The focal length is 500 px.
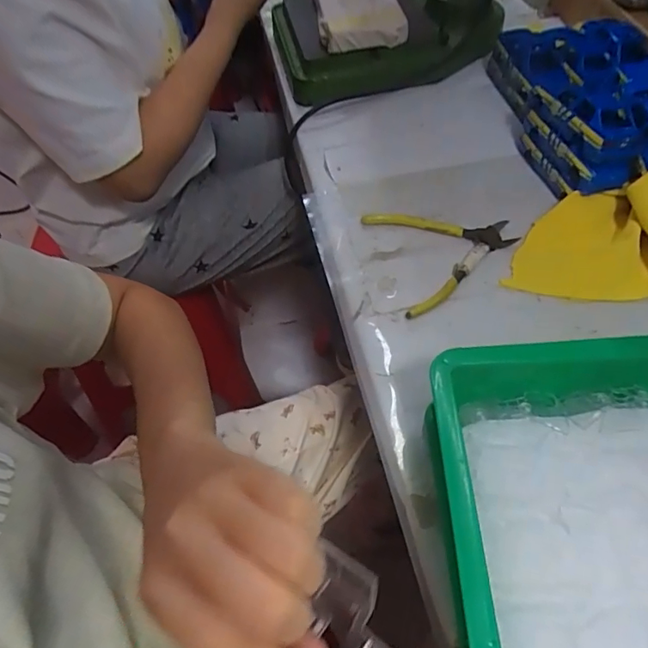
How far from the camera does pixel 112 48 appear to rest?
0.47 meters

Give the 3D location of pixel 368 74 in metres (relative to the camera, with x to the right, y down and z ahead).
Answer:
(0.058, -0.327, 0.649)

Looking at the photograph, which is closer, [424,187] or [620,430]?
[620,430]

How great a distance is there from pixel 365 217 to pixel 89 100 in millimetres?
289

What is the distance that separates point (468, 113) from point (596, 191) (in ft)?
0.70

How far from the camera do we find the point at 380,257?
1.649 ft

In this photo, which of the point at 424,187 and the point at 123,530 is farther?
the point at 424,187

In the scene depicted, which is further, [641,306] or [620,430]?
[641,306]

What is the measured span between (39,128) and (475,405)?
47.7cm

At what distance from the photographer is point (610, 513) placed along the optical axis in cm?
30.6

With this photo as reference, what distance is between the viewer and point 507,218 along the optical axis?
0.51 m

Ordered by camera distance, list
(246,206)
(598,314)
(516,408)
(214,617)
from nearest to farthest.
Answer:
(214,617) < (516,408) < (598,314) < (246,206)

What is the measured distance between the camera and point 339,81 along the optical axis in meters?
0.64

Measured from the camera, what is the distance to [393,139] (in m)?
0.62

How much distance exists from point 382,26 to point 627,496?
0.56 m

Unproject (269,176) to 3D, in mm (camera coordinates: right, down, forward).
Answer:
(-78, -212, 712)

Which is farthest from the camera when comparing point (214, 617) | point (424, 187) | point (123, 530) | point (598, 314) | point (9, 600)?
point (424, 187)

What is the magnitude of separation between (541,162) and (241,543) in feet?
1.73

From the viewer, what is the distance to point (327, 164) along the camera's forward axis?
583 millimetres

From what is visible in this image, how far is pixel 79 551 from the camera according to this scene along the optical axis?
0.32m

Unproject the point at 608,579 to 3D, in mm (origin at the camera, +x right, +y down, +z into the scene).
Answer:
(165, 148, 288)

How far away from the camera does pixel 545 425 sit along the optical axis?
0.35m

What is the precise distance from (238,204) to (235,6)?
0.768 feet
